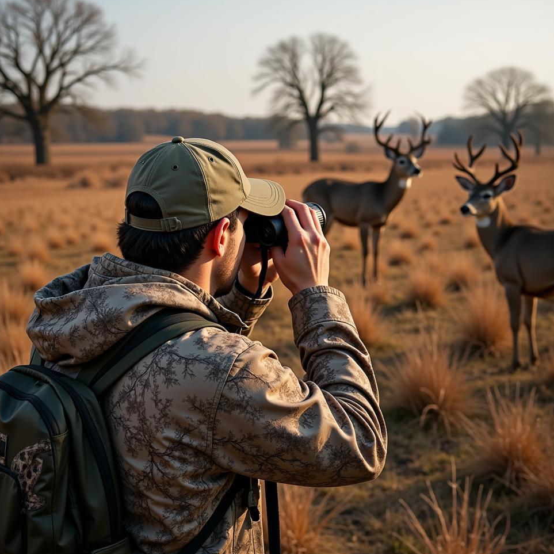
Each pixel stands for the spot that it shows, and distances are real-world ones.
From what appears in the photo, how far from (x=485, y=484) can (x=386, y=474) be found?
645mm

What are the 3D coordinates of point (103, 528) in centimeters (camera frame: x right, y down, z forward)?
(-38, 55, 119)

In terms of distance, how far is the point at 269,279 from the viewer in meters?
1.89

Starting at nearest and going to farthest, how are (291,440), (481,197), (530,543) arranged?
1. (291,440)
2. (530,543)
3. (481,197)

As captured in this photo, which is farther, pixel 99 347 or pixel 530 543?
pixel 530 543

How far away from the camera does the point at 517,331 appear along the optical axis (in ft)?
17.2

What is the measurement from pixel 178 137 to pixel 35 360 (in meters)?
0.72

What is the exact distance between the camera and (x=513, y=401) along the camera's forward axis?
15.5 feet

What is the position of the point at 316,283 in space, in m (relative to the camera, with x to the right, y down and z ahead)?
(0.11, 0.02, 1.51)

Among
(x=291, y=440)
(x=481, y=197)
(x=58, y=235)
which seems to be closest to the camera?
(x=291, y=440)

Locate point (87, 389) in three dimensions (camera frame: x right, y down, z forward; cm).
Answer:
(-43, 25, 123)

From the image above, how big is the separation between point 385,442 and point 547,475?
231cm

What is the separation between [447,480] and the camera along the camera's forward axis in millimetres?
3615

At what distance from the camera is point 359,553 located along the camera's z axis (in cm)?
302

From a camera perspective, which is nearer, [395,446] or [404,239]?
[395,446]

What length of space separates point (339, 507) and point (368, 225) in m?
6.89

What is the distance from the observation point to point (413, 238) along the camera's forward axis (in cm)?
1335

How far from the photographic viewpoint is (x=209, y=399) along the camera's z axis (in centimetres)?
117

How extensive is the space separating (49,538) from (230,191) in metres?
0.90

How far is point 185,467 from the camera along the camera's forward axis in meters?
1.23

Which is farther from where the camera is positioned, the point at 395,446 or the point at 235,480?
the point at 395,446

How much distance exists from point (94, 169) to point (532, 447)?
98.3 ft

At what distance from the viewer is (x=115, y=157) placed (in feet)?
132
